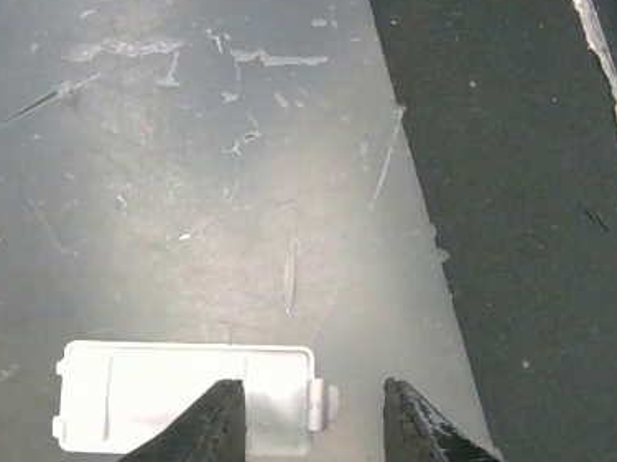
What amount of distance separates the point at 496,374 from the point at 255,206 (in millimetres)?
65

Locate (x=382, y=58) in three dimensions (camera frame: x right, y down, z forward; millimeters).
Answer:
(17, -40, 167)

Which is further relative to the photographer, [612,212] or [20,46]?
[20,46]

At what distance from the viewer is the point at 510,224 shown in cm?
15.7

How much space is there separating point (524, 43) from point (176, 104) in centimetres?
8.1

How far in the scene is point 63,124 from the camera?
0.561 ft

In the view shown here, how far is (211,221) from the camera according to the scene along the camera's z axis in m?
0.163

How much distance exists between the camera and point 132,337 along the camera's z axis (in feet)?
0.524

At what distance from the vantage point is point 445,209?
159 millimetres

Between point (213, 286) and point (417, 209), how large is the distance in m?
0.049

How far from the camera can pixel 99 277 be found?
0.535 ft

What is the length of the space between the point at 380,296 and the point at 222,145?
0.050 meters

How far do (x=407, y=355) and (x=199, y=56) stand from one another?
84mm

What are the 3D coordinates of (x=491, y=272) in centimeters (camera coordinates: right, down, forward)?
(4.0, 0.9, 15.5)

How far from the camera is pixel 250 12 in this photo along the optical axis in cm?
17.2

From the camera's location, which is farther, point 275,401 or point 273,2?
point 273,2

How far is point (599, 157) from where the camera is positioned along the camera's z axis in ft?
0.519

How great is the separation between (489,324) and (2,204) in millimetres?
115

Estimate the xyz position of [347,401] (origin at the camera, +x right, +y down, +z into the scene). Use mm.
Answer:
(9, 37, 153)

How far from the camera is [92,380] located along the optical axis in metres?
0.156
